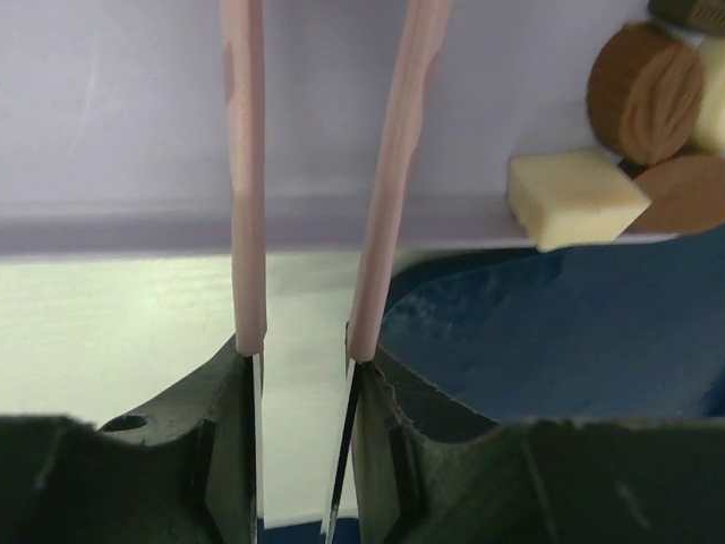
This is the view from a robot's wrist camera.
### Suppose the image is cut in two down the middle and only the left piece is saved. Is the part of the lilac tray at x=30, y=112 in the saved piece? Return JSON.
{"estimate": "yes"}

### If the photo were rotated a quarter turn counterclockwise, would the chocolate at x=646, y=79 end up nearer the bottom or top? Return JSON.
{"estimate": "top"}

